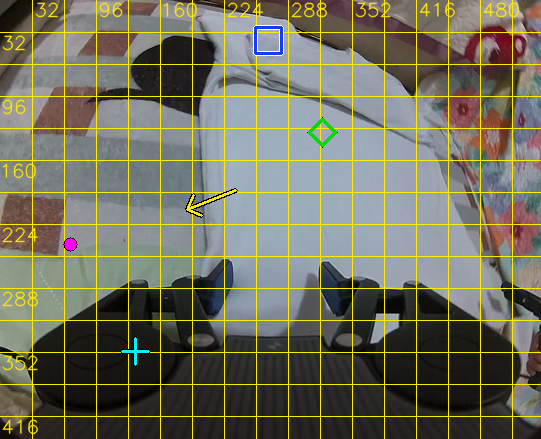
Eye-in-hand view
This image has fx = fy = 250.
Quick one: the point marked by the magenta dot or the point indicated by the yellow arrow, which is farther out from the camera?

the point indicated by the yellow arrow

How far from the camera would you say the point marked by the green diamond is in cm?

30.7 cm

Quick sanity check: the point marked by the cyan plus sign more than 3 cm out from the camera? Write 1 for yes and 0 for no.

1

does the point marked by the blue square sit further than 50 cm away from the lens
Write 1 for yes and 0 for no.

0

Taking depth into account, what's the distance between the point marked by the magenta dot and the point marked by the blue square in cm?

36.4 cm

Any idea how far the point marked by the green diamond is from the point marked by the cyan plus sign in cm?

30.6 cm

